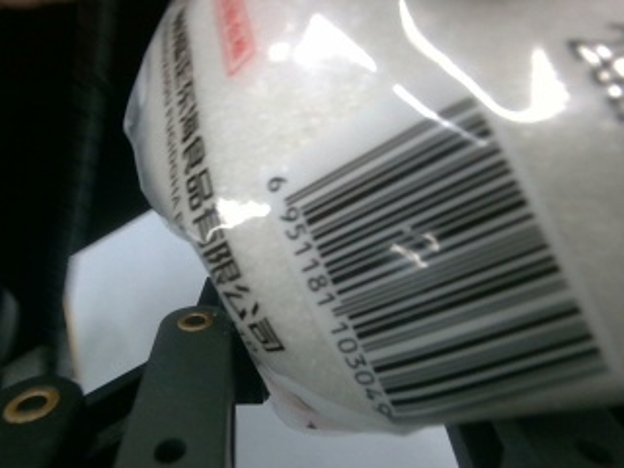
Input: From the viewpoint of this shot, is the surface at x=168, y=104 under 0.2 m away?
Output: yep
Input: Say how far the bag near x=422, y=213 is from the surface at x=285, y=283. (in meters)
Output: I'd say 0.022 m.
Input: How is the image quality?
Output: Slightly blurry, with bright glare
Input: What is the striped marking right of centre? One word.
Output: Barcode
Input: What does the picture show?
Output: A clear plastic package of white grainy contents, with a barcode and Chinese text, is seen close up next to dark gripper parts.
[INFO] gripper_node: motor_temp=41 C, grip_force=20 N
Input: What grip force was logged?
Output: The logged grip force was 20 N.
